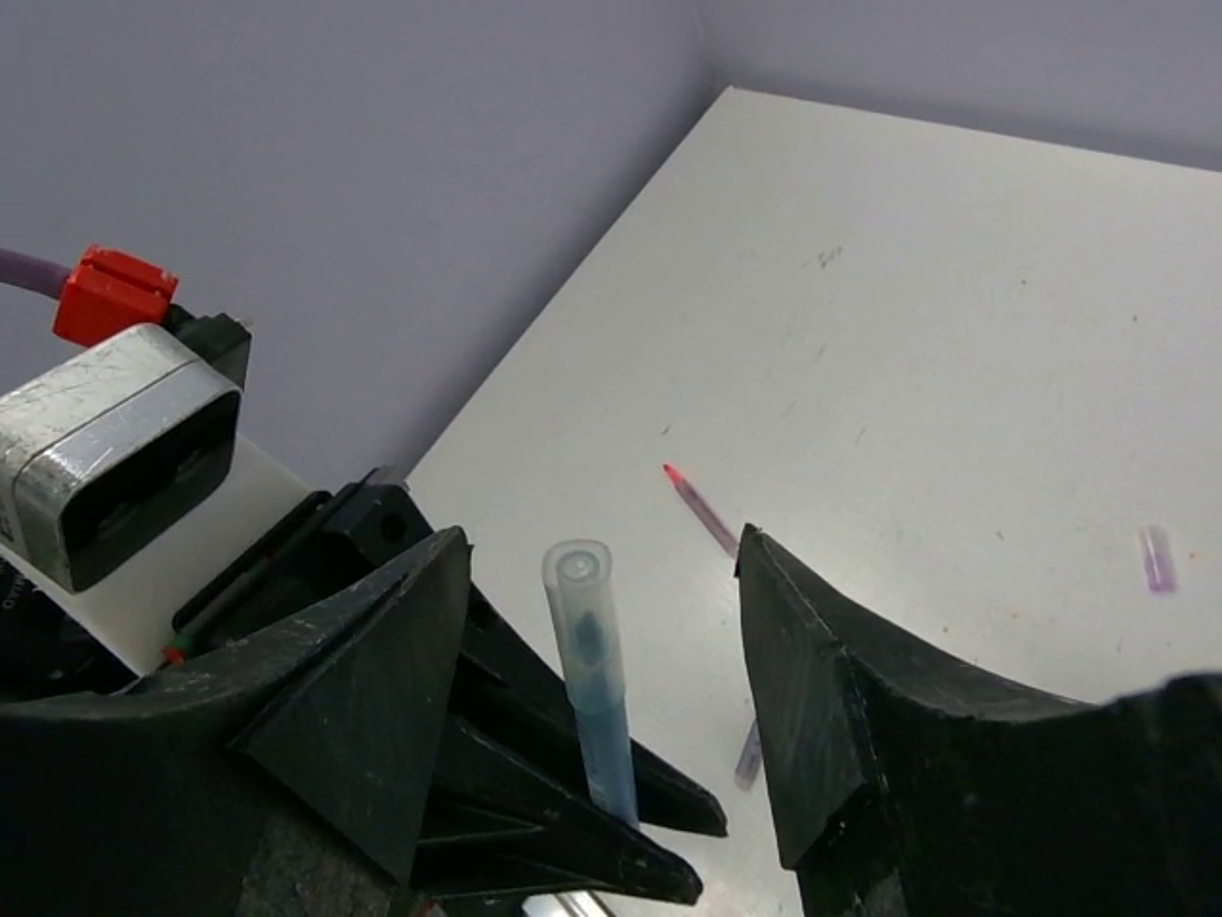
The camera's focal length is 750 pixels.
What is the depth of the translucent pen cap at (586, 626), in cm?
13.5
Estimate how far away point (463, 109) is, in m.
0.666
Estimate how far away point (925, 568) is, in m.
0.519
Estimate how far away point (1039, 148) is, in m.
0.642
